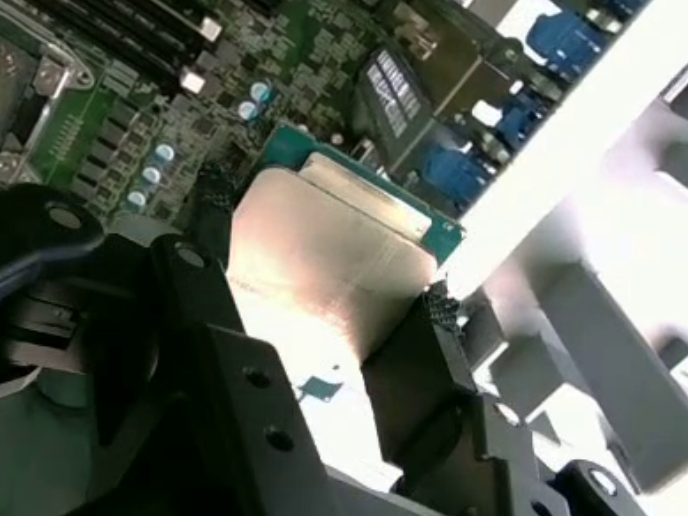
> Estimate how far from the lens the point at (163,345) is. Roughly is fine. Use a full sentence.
In camera coordinates, the point at (163,345) has a depth of 9 cm.
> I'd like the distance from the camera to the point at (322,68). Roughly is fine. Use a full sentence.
In camera coordinates, the point at (322,68) has a depth of 30 cm.
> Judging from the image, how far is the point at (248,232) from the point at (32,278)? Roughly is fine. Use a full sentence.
The Euclidean distance from the point at (248,232) to the point at (32,278) measures 5 cm.
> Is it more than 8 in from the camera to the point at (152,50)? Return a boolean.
true
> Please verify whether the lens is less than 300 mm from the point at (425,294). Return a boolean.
true
